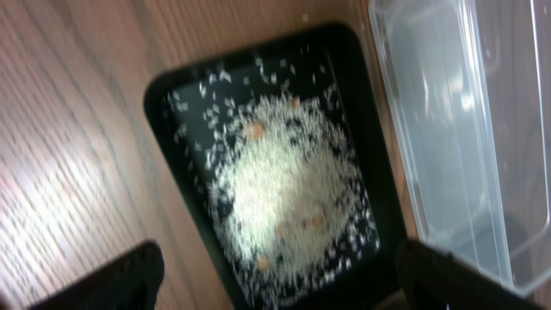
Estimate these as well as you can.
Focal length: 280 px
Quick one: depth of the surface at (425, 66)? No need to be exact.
32cm
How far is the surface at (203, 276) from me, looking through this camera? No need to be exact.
27cm
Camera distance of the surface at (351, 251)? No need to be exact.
32cm
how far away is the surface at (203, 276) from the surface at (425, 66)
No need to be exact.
33cm
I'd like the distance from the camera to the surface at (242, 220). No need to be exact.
27cm
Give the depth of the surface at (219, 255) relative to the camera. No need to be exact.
27cm
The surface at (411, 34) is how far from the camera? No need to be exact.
30cm
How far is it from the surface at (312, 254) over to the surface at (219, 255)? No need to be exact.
10cm
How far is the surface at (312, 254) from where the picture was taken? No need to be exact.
30cm
